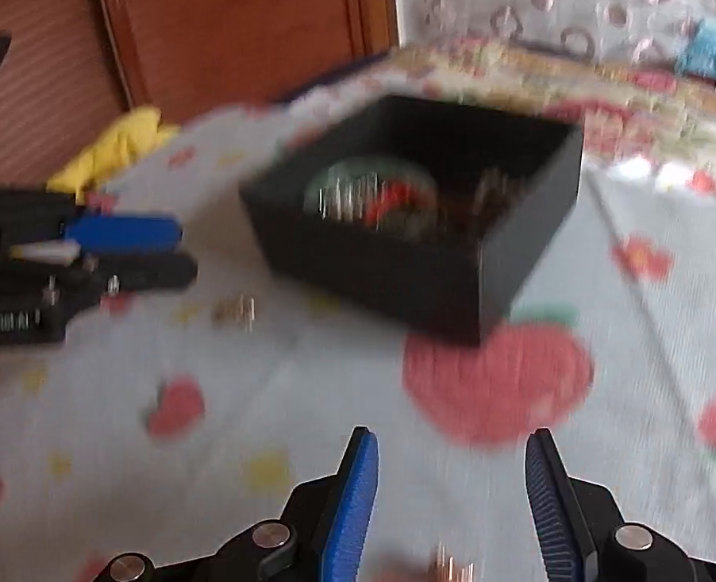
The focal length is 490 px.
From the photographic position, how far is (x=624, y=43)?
159.4cm

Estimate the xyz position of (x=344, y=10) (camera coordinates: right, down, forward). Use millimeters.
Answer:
(-70, -789, 1225)

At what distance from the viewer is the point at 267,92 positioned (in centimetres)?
113.9

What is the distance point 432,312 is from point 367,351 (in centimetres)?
3.6

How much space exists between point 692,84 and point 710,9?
726mm

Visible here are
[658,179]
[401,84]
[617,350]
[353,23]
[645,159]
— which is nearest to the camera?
[617,350]

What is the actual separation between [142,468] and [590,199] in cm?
27.8

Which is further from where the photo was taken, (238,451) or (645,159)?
(645,159)

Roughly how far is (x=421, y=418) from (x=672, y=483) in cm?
9.9

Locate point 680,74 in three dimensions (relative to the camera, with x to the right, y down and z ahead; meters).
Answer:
(1.156, -0.852, 1.410)

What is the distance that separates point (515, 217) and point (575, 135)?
7.6 centimetres

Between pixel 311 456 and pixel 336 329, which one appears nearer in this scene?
pixel 311 456

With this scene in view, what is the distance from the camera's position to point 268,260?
256 millimetres

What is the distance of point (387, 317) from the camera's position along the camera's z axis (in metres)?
0.22

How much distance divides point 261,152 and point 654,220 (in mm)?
299

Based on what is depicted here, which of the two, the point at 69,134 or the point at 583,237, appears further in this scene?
the point at 69,134

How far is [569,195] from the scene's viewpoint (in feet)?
0.78

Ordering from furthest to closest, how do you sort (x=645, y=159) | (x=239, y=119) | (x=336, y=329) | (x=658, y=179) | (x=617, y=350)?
(x=645, y=159), (x=658, y=179), (x=239, y=119), (x=336, y=329), (x=617, y=350)

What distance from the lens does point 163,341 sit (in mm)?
246

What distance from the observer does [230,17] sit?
3.158 feet

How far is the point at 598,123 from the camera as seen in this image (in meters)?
0.93

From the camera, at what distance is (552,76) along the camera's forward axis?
1138mm

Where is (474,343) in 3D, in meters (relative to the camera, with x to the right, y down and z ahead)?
(0.047, 0.021, 0.192)
